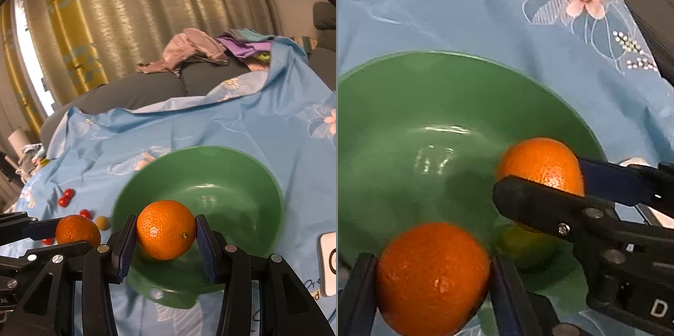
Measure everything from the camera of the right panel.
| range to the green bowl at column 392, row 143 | 279 mm. |
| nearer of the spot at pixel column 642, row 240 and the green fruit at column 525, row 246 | The spot at pixel column 642, row 240. |
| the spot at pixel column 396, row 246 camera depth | 106 mm. |
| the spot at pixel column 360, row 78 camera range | 234 mm. |
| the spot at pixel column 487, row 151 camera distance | 315 mm. |
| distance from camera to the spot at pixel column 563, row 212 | 130 mm. |
